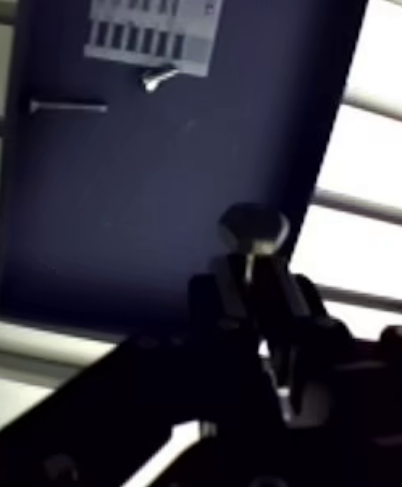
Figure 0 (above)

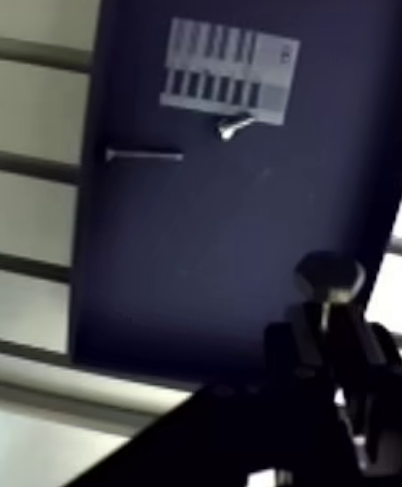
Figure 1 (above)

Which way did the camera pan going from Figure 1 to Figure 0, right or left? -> right
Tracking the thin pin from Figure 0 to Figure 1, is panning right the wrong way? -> no
